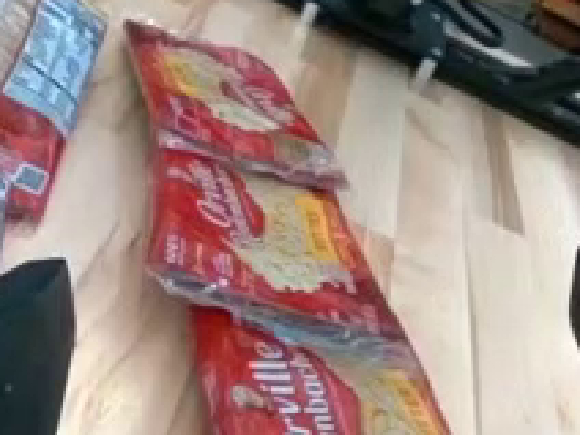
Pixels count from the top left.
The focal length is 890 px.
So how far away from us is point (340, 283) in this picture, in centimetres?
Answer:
41.6 centimetres
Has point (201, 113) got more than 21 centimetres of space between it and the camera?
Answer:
yes
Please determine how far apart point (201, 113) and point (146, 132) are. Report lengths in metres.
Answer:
0.052 metres
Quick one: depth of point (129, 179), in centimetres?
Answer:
47.4 centimetres
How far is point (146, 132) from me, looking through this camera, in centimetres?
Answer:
52.2 centimetres
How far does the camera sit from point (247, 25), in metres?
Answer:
0.716 metres
